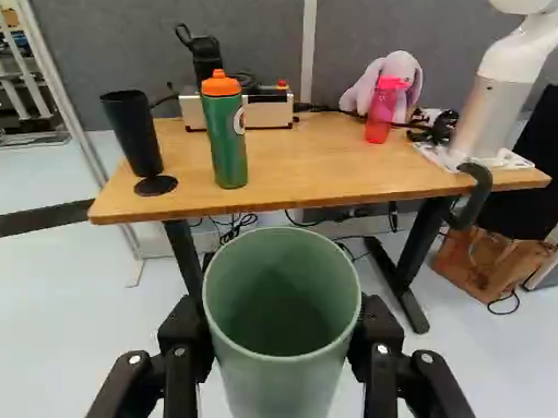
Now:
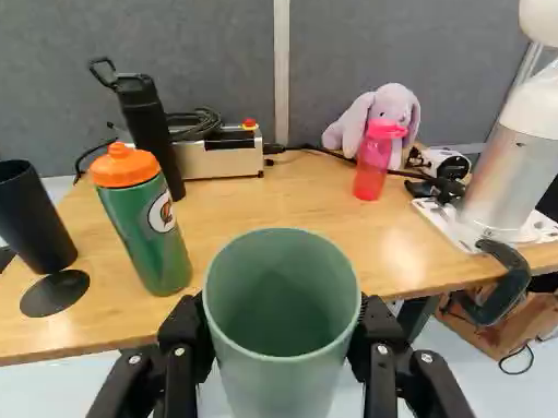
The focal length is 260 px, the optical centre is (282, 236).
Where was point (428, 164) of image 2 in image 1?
[427, 118]
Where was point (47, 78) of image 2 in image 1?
[122, 44]
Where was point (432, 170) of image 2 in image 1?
[430, 123]
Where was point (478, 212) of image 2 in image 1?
[461, 145]
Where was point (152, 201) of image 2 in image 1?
[235, 110]
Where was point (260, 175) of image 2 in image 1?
[289, 126]
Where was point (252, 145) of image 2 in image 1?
[285, 100]
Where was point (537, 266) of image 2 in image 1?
[501, 183]
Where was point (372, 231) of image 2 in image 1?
[379, 161]
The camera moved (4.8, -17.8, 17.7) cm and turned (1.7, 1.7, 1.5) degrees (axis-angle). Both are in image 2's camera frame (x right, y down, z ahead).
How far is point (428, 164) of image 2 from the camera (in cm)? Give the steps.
Match in image 1: (427, 118)
Lens distortion: small
Without the rotation = (427, 118) rotated by (-1.7, -1.7, -1.5) degrees = (412, 125)
Disparity in y = 125 - 164 = -39 px
Pixels from centre = 125 - 236 = -111 px
Depth = (focal length * move down - pixels from centre * move ahead) / disparity = (260 * (-17.8) - (-111) * 17.7) / (-39) = (-4628 - (-1964.7)) / (-39) = -2663.3 / (-39) = 68.3 cm
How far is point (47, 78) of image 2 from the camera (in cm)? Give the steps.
Match in image 1: (122, 44)
Lens distortion: too large to triangulate
Estimated depth ≈ 66.0 cm
